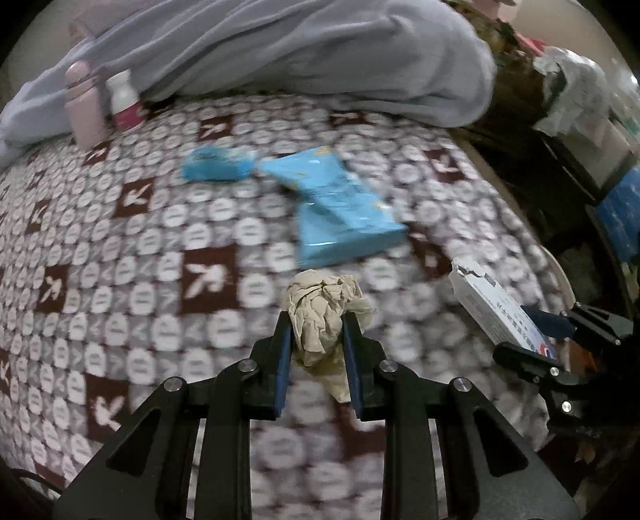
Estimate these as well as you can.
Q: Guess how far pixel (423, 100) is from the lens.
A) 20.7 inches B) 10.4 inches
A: B) 10.4 inches
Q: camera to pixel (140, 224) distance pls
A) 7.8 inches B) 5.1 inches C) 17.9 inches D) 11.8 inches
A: A) 7.8 inches
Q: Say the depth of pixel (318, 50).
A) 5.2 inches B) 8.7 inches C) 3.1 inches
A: B) 8.7 inches
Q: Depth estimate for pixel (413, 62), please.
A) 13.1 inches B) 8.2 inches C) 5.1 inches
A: B) 8.2 inches
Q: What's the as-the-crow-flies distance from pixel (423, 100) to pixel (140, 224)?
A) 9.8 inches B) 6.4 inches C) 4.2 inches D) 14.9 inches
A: D) 14.9 inches
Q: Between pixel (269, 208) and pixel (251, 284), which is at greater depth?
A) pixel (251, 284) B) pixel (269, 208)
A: B) pixel (269, 208)
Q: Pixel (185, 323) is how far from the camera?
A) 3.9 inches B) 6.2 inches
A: B) 6.2 inches
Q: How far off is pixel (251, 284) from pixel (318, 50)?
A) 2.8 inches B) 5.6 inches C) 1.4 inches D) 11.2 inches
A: D) 11.2 inches
